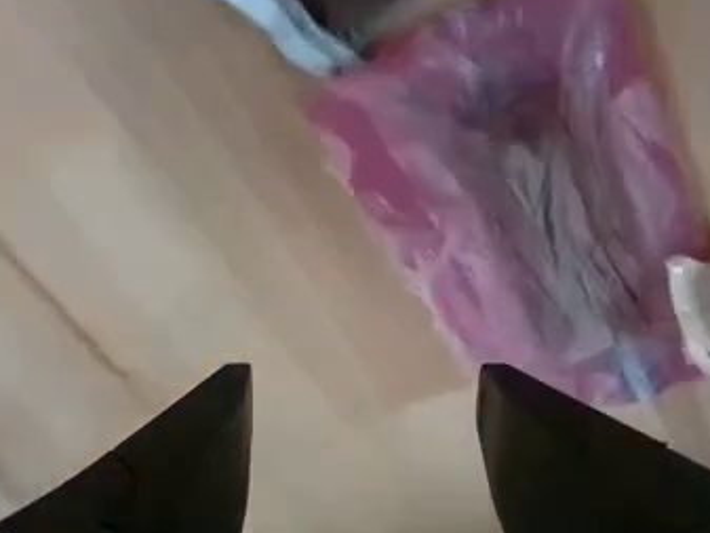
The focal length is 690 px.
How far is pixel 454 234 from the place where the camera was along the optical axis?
0.151 metres

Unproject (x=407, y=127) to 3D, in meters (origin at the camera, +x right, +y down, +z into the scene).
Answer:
(0.010, -0.027, 0.136)

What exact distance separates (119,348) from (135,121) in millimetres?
70

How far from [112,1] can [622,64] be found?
9.9 centimetres

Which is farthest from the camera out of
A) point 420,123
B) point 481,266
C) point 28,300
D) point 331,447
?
point 331,447

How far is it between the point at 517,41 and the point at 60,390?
0.519 feet

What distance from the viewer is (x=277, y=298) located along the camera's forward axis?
171 millimetres

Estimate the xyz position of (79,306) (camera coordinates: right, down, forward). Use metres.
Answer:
(-0.074, 0.011, 0.179)

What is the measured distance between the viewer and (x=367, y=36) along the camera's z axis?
12.9cm

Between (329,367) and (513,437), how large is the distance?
94 millimetres

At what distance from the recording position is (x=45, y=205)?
0.530 ft

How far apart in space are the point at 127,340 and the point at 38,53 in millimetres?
78

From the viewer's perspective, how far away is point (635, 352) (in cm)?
17.0

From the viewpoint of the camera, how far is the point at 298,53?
0.441ft

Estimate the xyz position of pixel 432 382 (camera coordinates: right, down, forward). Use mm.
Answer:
(20, 31, 182)

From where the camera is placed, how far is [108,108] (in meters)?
0.146

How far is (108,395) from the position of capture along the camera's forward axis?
0.198 meters

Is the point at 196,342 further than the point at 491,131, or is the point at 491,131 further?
the point at 196,342

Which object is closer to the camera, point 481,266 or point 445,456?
point 481,266

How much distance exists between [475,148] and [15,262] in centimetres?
11.9

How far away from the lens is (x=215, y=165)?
0.152 metres

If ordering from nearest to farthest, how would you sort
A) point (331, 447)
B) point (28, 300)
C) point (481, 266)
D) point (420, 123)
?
point (420, 123)
point (481, 266)
point (28, 300)
point (331, 447)

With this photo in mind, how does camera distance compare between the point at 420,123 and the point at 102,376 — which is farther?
the point at 102,376
